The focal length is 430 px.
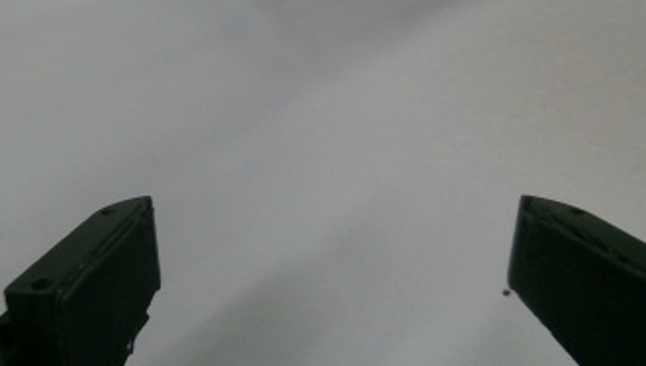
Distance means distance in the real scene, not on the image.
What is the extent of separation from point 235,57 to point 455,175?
4.66 inches

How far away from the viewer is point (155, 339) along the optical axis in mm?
128

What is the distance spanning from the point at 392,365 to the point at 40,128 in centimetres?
16.7

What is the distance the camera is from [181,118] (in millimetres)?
182

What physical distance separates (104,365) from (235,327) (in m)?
0.07

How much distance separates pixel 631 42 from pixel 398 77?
0.15m

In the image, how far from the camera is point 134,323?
8.0 centimetres

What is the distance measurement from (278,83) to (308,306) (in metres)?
0.11

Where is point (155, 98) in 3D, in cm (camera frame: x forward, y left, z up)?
(18.7, 7.6, 3.8)

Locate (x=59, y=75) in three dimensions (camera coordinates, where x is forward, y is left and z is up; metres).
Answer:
(0.188, 0.123, 0.051)

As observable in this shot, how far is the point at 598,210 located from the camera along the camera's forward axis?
18.2 cm

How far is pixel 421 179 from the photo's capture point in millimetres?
179

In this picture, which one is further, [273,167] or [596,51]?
[596,51]

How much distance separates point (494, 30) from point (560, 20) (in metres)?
0.05

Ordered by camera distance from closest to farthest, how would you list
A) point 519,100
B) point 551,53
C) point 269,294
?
point 269,294, point 519,100, point 551,53

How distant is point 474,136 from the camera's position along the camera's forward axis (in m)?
0.20

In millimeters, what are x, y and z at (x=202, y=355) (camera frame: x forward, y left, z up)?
(127, 37, -53)

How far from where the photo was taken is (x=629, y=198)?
187 mm

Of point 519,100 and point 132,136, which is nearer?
point 132,136

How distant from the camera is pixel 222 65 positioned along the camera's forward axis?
0.673ft

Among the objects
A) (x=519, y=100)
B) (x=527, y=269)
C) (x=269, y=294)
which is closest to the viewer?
(x=527, y=269)

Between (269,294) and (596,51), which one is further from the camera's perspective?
(596,51)

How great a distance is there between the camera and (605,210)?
0.597 feet
